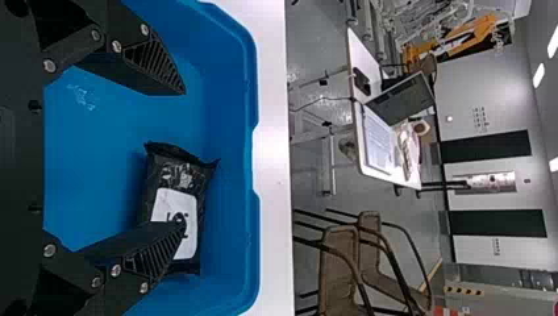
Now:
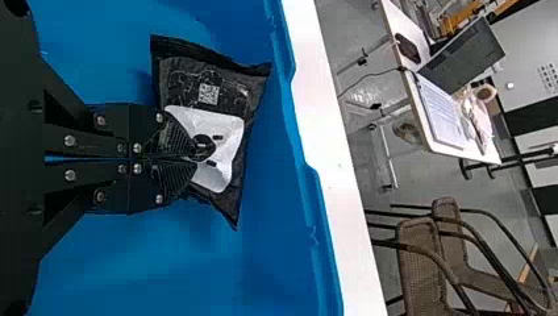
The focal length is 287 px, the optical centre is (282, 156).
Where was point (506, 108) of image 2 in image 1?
[442, 138]
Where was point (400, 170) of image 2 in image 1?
[340, 180]
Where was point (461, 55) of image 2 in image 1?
[401, 98]
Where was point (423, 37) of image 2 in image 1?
[378, 72]
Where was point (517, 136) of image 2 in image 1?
[446, 164]
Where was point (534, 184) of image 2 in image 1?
[451, 208]
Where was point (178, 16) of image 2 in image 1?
[178, 60]
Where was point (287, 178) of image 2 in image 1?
[238, 198]
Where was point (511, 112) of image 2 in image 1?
[446, 142]
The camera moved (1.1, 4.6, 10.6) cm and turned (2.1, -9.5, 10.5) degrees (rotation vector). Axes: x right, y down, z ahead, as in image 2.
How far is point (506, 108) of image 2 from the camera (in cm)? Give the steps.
Match in image 1: (442, 138)
Lens distortion: small
Without the rotation = (442, 138) rotated by (-2.1, 9.5, -10.5) degrees = (504, 110)
Parallax in x = 504 - 506 = -2 px, too small to triangulate
Depth ≈ 753.7 cm
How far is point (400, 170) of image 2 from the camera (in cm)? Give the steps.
Match in image 1: (340, 180)
Lens distortion: small
Without the rotation = (340, 180) rotated by (-2.1, 9.5, -10.5) degrees = (396, 176)
Parallax in y = 176 - 170 = 6 px, too small to triangulate
Depth ≈ 238.7 cm
